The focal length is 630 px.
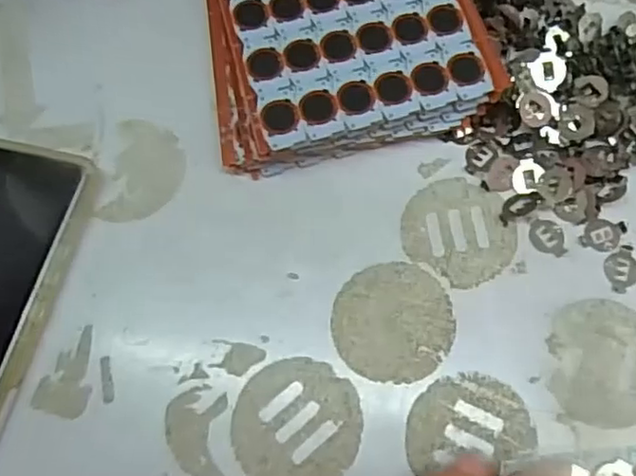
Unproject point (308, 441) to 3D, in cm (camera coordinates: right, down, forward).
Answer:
(-0.2, 8.5, 27.0)

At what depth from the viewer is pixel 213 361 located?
11.23 inches

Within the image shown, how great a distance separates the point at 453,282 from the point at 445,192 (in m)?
0.045

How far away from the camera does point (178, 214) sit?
1.024 ft

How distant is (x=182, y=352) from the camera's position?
0.940 ft

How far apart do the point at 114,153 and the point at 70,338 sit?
3.61 inches

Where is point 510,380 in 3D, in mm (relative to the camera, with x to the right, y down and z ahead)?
(85, 62, 271)

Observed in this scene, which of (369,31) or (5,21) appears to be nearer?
(369,31)

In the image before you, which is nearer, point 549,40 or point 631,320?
point 631,320

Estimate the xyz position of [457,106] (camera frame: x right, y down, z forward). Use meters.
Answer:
(0.068, -0.063, 0.291)

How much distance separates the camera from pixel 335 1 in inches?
12.16

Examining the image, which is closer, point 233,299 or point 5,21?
point 233,299

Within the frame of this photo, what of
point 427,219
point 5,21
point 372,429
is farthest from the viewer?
point 5,21

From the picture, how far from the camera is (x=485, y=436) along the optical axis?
26.4cm

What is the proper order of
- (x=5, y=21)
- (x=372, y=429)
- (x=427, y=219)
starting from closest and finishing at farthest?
(x=372, y=429) → (x=427, y=219) → (x=5, y=21)

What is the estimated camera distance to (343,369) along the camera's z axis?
27.8 cm

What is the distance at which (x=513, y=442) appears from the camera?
26.2 centimetres

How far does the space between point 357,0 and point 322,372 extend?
181 mm

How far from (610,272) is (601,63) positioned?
106 millimetres

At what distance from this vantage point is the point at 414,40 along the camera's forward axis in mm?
298

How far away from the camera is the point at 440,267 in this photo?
11.36 inches

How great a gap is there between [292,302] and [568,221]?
136 mm

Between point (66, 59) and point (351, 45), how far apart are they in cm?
15.3
